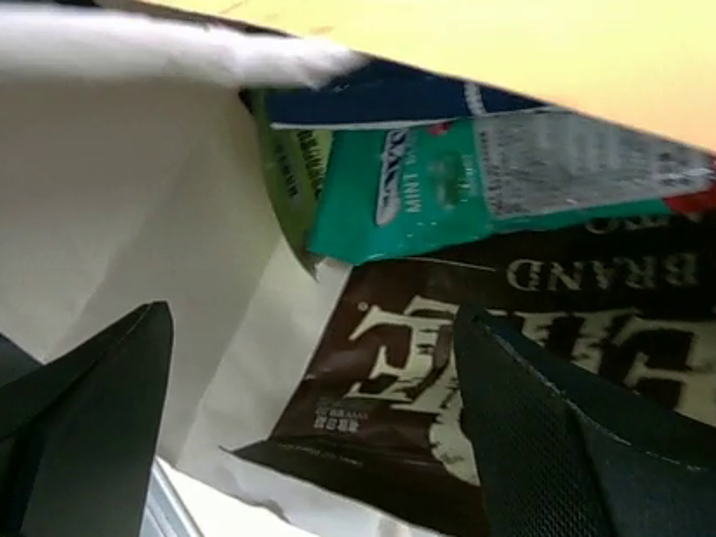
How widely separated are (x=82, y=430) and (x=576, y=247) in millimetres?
169

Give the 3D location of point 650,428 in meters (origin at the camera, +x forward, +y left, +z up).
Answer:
(0.083, -0.034, -0.018)

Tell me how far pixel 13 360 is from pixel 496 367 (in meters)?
0.365

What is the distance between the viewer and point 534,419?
98mm

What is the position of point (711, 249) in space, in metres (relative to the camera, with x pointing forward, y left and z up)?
(0.198, -0.100, 0.006)

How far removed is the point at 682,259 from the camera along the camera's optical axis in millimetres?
202

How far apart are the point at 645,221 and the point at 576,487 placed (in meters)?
0.148

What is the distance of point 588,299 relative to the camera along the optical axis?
21.2cm

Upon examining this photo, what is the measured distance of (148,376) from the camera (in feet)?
0.427

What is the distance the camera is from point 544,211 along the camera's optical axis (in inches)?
8.88

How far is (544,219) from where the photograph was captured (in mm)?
226

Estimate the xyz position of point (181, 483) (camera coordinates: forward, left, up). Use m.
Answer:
(0.384, 0.099, -0.120)

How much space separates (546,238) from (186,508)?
0.849 ft

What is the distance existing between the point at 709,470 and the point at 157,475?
1.246 ft

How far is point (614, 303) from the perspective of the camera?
0.679 feet

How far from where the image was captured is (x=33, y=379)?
3.89 inches

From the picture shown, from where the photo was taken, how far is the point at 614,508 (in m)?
0.074
